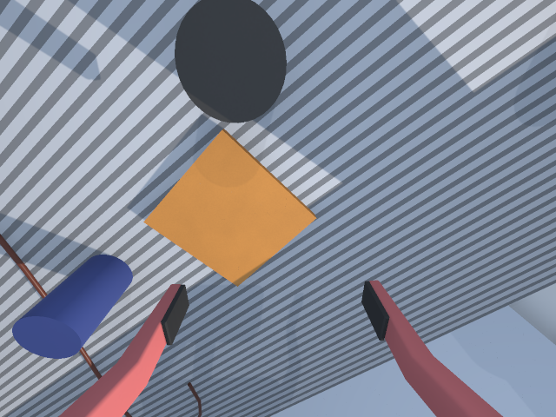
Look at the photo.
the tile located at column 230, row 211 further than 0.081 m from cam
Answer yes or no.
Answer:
yes
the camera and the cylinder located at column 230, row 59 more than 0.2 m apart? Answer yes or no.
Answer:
no
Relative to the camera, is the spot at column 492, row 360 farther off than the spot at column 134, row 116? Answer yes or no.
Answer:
yes
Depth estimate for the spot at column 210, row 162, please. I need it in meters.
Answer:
0.125
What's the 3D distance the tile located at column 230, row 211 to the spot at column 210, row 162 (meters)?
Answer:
0.030
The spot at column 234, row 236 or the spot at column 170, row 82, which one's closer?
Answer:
spot at column 170, row 82
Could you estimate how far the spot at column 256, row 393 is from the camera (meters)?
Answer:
0.225
